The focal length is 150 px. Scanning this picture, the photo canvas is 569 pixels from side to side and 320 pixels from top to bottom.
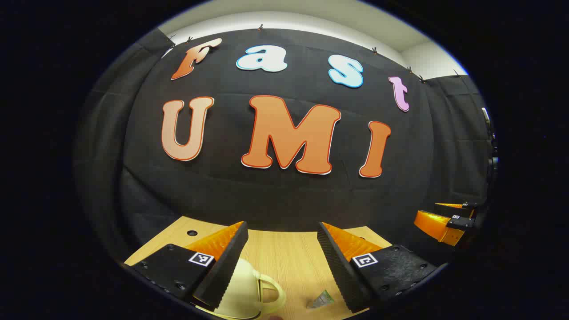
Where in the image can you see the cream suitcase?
(242, 291)

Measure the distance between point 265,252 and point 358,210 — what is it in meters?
0.45

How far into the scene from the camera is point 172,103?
429mm

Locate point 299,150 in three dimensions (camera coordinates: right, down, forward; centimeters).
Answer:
(5.9, -4.9, 51.3)

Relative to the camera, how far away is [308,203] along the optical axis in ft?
1.86

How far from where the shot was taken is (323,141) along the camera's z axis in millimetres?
510

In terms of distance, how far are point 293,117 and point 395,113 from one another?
0.51 m

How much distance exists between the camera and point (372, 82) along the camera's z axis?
0.48m

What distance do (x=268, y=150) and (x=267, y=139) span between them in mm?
43

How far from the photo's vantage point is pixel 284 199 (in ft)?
1.84

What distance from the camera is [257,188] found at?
54.5 centimetres

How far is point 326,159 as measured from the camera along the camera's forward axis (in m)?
0.52

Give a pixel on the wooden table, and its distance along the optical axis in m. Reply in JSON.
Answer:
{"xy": [285, 262], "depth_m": 0.382}

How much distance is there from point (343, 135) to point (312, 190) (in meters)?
0.28

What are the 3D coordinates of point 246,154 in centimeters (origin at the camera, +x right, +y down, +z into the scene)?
(-13.4, -3.2, 49.6)

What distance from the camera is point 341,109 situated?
19.69 inches
